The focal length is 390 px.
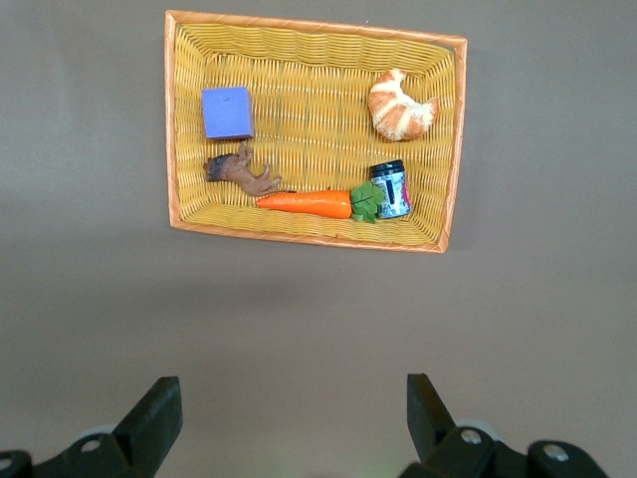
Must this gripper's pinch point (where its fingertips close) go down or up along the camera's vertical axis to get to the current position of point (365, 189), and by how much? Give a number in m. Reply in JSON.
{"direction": "up", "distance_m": 0.132}

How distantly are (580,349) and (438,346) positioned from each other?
0.233m

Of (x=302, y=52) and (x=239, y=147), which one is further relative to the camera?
(x=239, y=147)

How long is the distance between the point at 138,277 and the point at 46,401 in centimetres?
27.7

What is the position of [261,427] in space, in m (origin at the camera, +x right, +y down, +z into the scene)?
(-0.101, 0.318, 0.650)

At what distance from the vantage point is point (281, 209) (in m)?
0.578

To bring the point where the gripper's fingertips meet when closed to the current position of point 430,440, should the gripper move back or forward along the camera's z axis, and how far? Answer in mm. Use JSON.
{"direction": "back", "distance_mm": 47}

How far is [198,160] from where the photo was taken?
56.4cm

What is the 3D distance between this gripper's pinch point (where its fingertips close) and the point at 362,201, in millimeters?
411

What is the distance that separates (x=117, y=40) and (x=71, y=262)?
348 millimetres

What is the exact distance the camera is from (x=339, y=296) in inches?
24.16

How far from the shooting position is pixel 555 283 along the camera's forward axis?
1.989 feet

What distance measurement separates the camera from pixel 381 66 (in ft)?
1.777

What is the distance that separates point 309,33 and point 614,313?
0.631 meters

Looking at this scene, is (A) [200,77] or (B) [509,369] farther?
(B) [509,369]

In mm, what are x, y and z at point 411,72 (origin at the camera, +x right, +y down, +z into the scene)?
(129, -239, 544)

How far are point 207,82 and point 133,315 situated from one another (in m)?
0.384

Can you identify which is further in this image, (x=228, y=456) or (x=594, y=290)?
(x=228, y=456)

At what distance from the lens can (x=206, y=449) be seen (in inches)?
25.91

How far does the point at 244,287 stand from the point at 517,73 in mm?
520

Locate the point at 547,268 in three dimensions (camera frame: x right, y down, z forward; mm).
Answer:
(358, 44, 603)

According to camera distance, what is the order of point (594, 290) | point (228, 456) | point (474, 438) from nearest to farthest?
point (474, 438) < point (594, 290) < point (228, 456)

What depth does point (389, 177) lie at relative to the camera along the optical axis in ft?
1.767

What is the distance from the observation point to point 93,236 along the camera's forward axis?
605 millimetres

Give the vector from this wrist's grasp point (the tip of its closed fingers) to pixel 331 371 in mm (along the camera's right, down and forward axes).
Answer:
(29, 156, 470)

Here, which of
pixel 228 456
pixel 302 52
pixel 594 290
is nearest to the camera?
pixel 302 52

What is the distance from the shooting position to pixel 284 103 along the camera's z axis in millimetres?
566
